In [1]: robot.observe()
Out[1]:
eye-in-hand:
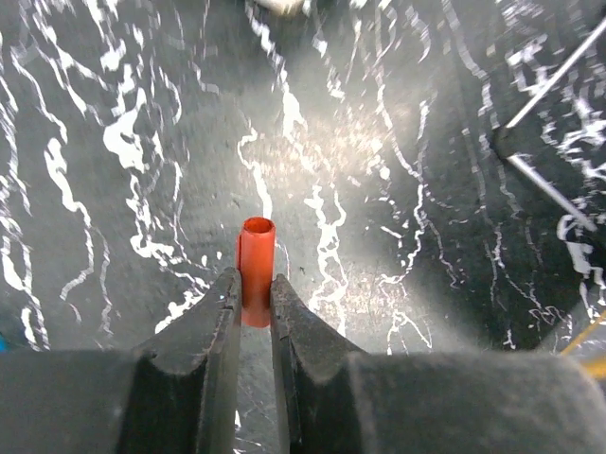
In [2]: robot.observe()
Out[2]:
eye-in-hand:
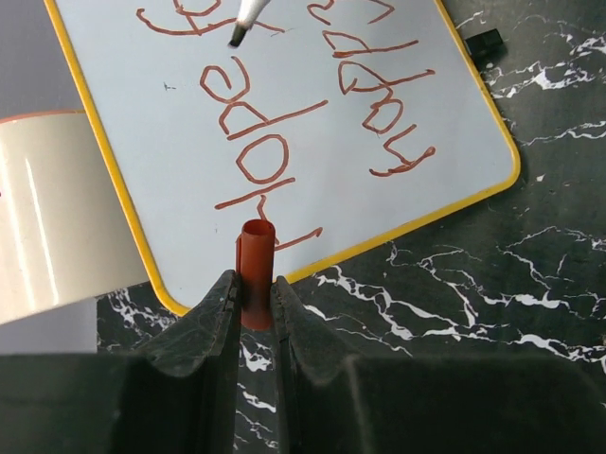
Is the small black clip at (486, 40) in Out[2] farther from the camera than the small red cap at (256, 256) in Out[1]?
Yes.
